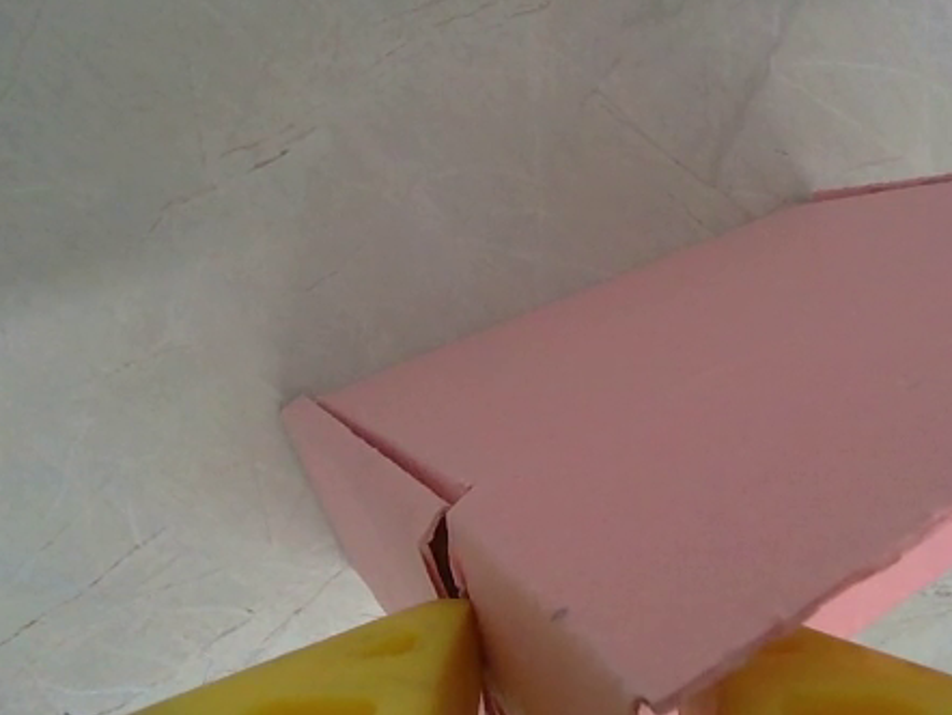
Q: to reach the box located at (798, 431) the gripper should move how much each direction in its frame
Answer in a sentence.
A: I can touch the box located at (798, 431) with my fingertips by moving 0.024 m right, 0.021 m up and 0.011 m forward.
